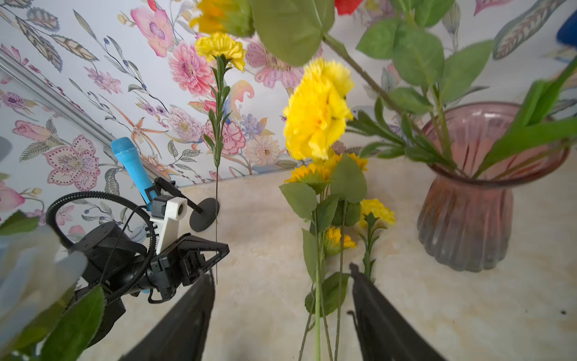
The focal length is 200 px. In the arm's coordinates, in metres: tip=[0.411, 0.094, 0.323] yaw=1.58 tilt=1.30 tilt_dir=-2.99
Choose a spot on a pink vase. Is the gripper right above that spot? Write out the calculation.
Pink vase: at (468, 218)
Spot straight below the gripper: below the picture
Offset right in the picture ≈ 0.151 m
Offset up in the picture ≈ 0.105 m
Picture right, in the arm's axes = (cos(yaw), sin(yaw)) = (cos(1.58), sin(1.58)) = (-0.009, 1.000)
Picture up, in the arm's axes = (-sin(yaw), cos(yaw)) = (-1.000, -0.009)
Move = offset right * picture right + offset up * picture up = 0.151 * (-0.009, 1.000) + 0.105 * (-1.000, -0.009) = (-0.106, 0.150) m
New position = tip + move = (0.411, 0.094) + (-0.106, 0.150) = (0.305, 0.244) m
Distance to move = sqrt((-0.106)^2 + 0.150^2) = 0.184 m
Lined up (within 0.02 m)? 0.184 >= 0.02, so no
